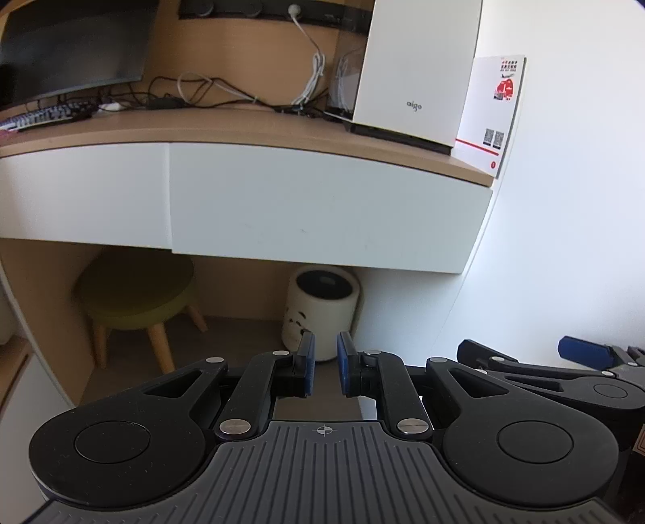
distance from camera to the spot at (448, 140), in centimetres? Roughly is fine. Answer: 51
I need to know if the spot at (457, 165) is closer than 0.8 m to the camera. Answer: yes
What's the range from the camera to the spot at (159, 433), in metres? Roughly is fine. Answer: 0.05
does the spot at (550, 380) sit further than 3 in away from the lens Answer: yes
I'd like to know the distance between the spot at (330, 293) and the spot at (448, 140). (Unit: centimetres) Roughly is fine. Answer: 67
